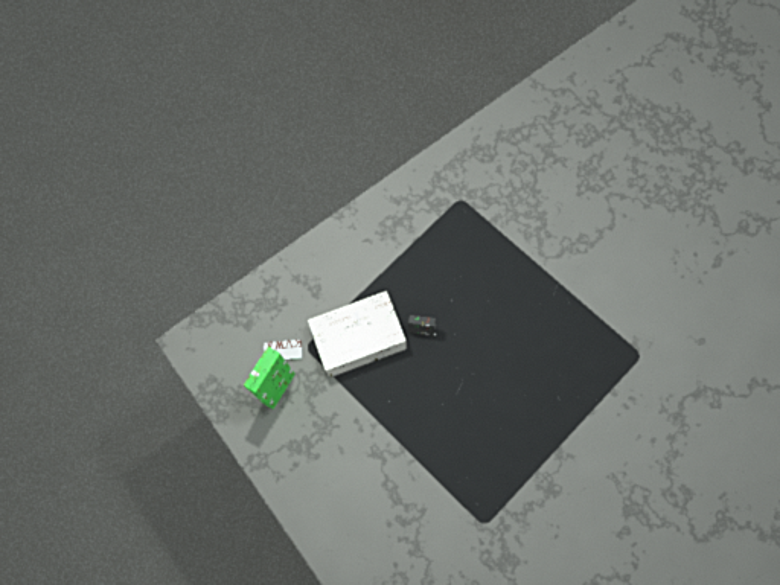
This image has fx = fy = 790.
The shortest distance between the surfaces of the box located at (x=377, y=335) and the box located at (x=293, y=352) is 2.0 centimetres.
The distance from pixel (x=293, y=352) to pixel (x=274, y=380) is 9.2 centimetres.
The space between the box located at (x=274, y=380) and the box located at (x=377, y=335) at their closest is 4.5 centimetres.
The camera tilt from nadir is 18 degrees.
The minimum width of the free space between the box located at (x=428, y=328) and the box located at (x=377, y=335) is 1.2 centimetres.
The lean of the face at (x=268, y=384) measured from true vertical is 1 degree.
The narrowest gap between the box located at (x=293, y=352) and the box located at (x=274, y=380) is 1.0 centimetres.
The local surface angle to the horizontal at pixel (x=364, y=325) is 0 degrees.
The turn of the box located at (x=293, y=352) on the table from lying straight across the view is 5 degrees.
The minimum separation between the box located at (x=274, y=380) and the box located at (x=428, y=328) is 17.6 centimetres.
